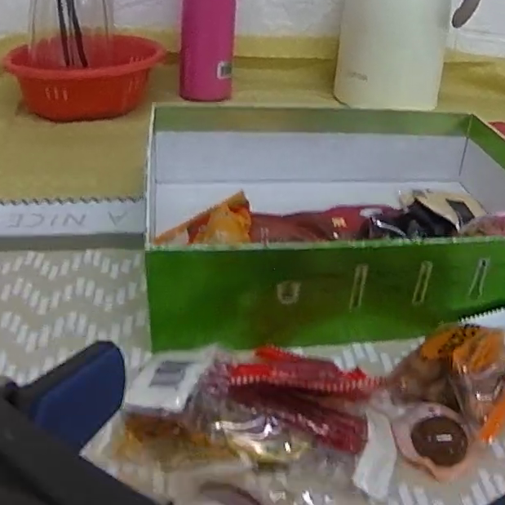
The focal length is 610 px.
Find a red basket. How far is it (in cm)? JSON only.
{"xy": [84, 79], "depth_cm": 55.5}
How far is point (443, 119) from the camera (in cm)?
52.4
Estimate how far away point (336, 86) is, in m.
0.752
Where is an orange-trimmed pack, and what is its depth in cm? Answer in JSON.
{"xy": [459, 377], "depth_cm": 27.3}
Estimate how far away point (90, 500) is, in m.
0.062
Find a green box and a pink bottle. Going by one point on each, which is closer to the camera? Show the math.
Green box: at (374, 287), depth: about 32.4 cm
Pink bottle: at (210, 14), depth: about 65.4 cm
Depths: 32.4 < 65.4
Closer: green box
